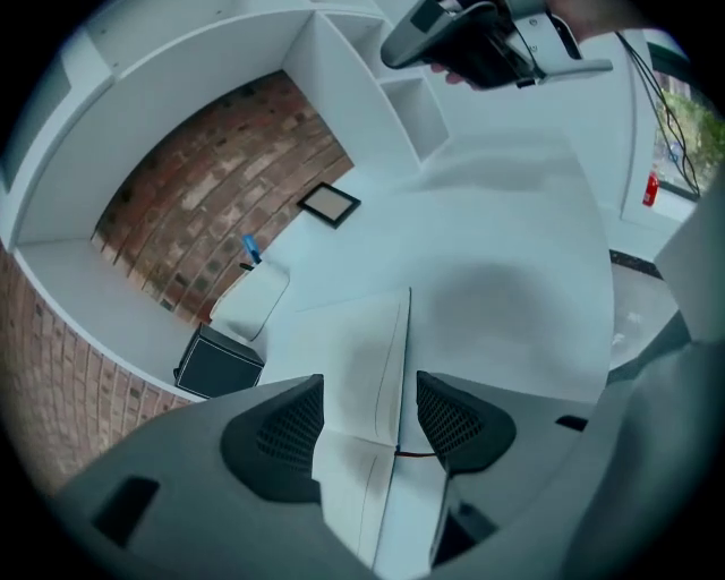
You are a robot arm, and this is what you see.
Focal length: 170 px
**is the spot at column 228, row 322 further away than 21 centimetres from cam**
Yes

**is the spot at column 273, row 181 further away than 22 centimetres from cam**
Yes

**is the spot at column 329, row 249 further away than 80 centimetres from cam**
No

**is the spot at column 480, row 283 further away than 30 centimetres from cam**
No

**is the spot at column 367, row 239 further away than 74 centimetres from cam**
No

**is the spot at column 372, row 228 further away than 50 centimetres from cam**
No

